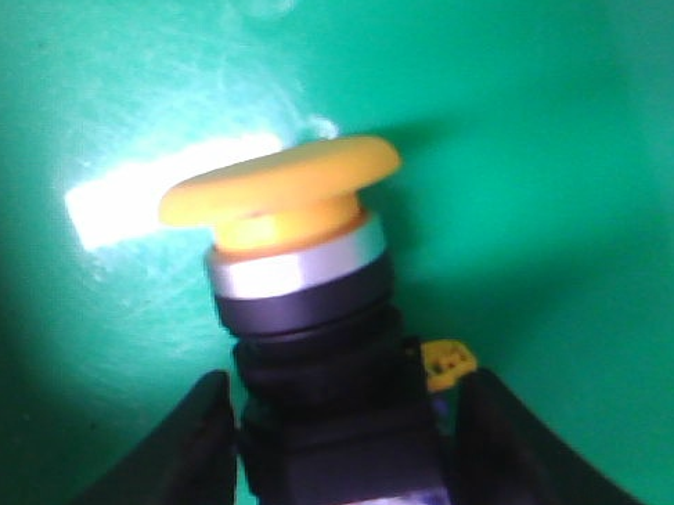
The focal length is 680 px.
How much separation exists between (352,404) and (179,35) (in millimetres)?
72

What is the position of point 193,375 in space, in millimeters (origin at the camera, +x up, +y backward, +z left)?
(-24, -136, 29)

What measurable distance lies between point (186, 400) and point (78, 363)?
0.148 ft

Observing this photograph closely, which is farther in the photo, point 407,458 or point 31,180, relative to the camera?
point 31,180

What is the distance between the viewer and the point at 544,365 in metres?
0.133

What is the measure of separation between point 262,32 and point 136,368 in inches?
2.73

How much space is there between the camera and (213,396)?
0.100m

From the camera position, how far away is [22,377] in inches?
5.38

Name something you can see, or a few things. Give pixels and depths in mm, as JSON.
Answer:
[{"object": "green conveyor belt", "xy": [599, 130], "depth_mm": 123}, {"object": "button", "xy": [284, 187], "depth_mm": 91}]

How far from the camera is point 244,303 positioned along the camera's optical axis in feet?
0.317

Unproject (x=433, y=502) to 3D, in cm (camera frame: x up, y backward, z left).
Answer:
(-3.2, -8.9, -1.3)

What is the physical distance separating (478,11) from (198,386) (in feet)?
0.262

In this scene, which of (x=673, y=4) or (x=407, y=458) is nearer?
(x=407, y=458)

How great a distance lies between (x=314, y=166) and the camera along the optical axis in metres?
0.093

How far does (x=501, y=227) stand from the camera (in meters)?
0.128

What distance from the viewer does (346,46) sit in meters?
0.122

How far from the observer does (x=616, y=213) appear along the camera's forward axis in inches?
4.98
